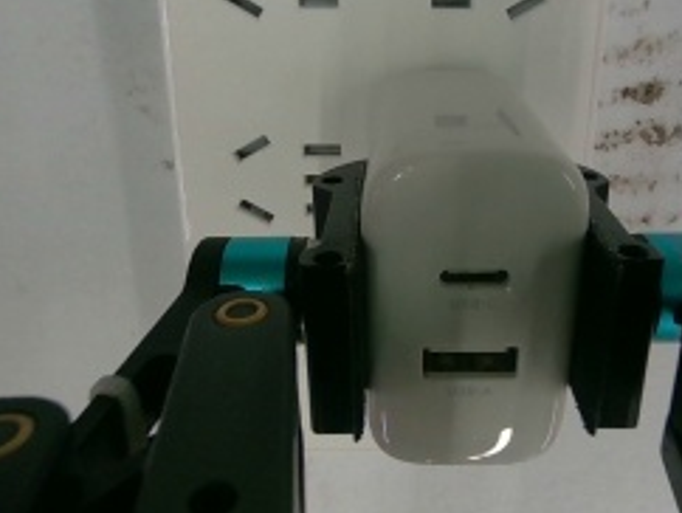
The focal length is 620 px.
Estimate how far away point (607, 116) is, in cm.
15.4
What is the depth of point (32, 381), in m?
0.175
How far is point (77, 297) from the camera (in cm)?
16.7
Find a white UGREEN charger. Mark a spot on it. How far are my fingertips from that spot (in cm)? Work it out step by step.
Where the fingertips would meet: pixel (439, 215), depth ≈ 11.2 cm
White UGREEN charger: pixel (477, 209), depth ≈ 8.0 cm
Forward = object depth − fingertip depth = 8.0 − 11.2 = -3.2 cm
Right of the fingertips ≈ 0.2 cm
Down from the fingertips ≈ -0.3 cm
Distance = √(forward² + right² + down²) = √((-3.2)² + 0.2² + (-0.3)²) = 3.2 cm
